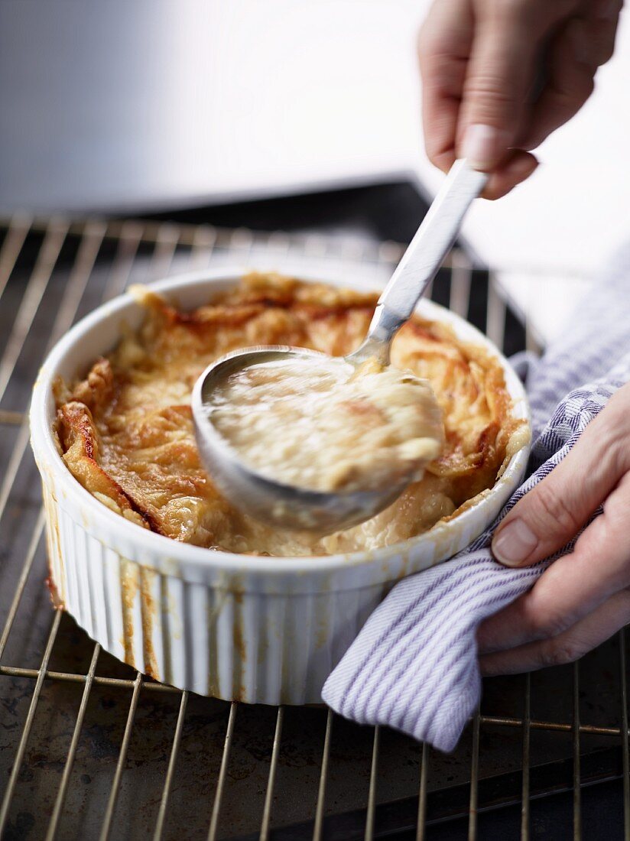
The actual distance between the rim of dish at pixel 221,555 and the stainless steel spoon at pixel 374,344 is close to 4.0 inches.
The z-distance from the camera to the rim of dish at pixel 221,555 is 17.2 inches.
The stainless steel spoon at pixel 374,344 appears at a camera distance of 19.3 inches.
